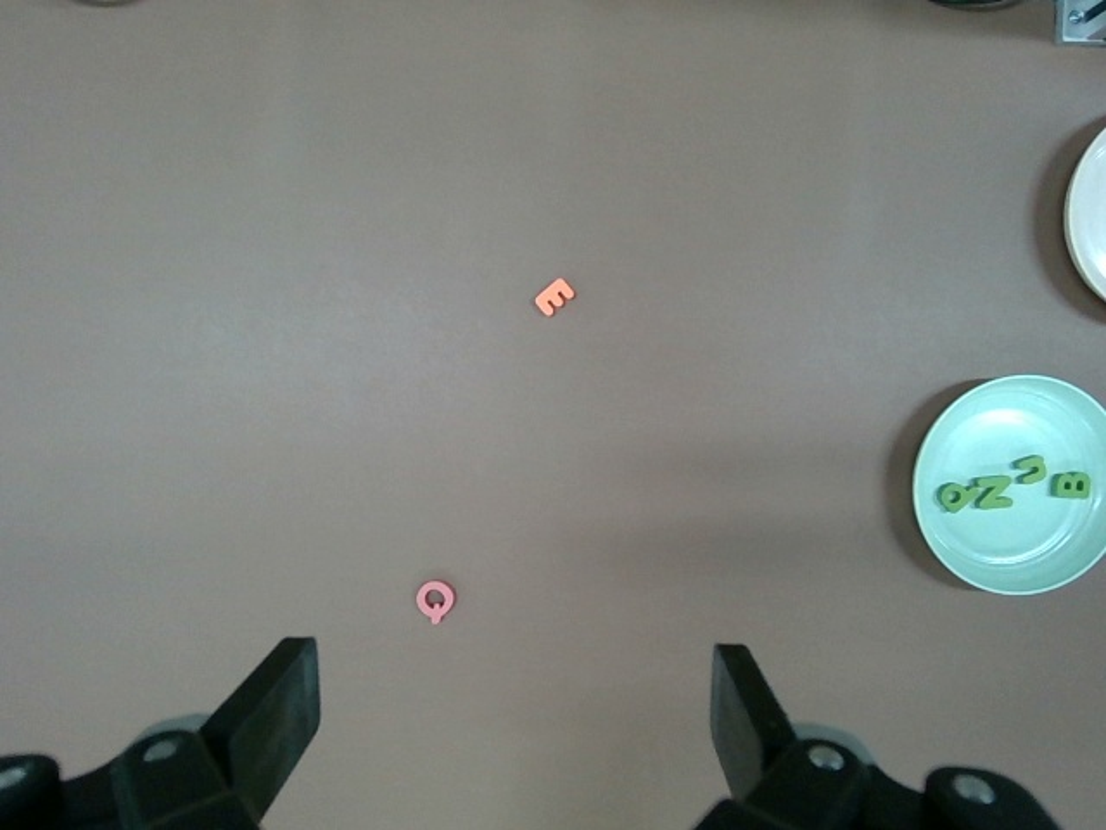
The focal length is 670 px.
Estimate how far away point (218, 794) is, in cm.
8.9
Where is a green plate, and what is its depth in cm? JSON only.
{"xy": [1011, 459], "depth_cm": 61.2}
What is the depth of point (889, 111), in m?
0.600
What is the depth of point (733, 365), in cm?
60.7
